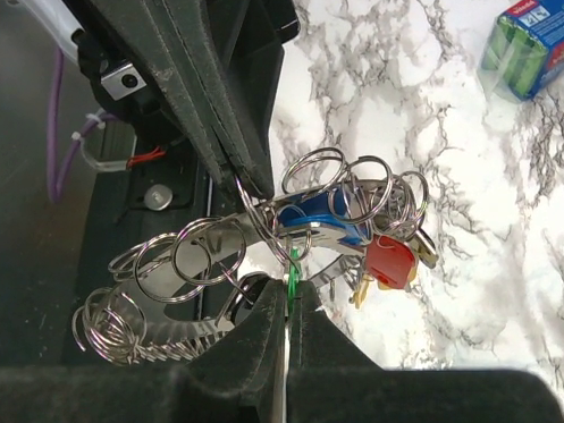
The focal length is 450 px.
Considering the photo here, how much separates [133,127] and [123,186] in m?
0.06

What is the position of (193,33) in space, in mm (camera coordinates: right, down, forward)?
(-22, -45, 115)

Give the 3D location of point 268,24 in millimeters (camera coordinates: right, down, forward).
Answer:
(-5, -67, 164)

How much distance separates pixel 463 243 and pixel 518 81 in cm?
17.5

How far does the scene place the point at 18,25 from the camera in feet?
2.08

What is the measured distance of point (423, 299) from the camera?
384mm

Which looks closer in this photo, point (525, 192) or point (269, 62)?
point (269, 62)

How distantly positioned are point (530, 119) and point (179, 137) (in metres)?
0.37

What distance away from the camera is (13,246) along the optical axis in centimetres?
47.9

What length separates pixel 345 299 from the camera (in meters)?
0.40

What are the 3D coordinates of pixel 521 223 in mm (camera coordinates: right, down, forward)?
(222, 11, 398)

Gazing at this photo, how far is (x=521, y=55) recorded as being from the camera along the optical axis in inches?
16.14

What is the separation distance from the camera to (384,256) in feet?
0.58

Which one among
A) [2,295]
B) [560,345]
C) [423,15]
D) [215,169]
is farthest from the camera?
[423,15]

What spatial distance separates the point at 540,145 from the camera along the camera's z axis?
1.409ft

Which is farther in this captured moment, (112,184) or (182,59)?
(112,184)

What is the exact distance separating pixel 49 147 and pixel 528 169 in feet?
1.69

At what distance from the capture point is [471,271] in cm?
38.8

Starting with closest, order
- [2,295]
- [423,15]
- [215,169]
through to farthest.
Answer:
[215,169]
[2,295]
[423,15]

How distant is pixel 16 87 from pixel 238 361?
0.62 m

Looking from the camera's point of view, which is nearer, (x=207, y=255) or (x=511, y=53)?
(x=207, y=255)

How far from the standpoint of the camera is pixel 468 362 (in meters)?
0.35

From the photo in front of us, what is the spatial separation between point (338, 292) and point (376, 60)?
0.901ft
